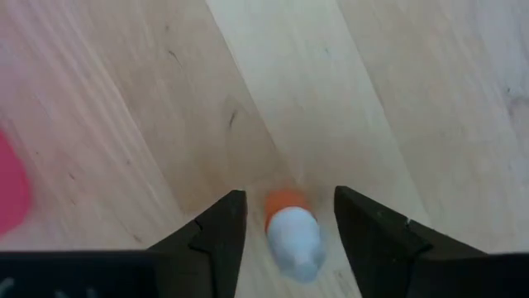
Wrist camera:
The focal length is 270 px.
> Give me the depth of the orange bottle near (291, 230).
About 87mm
